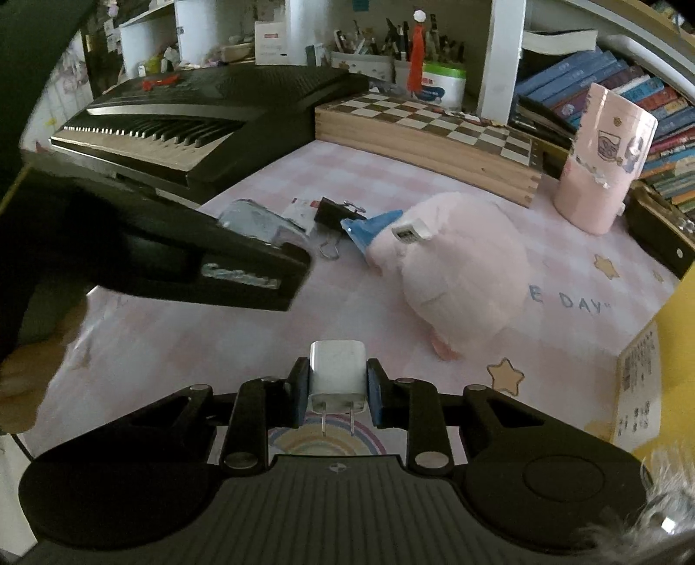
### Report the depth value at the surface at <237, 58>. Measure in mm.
The surface at <237, 58> sits about 672 mm away.

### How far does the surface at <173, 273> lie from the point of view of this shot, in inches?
3.3 in from the camera.

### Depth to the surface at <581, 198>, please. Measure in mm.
About 271 mm from the camera.

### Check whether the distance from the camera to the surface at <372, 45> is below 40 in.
Yep

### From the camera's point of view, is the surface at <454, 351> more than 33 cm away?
Nope

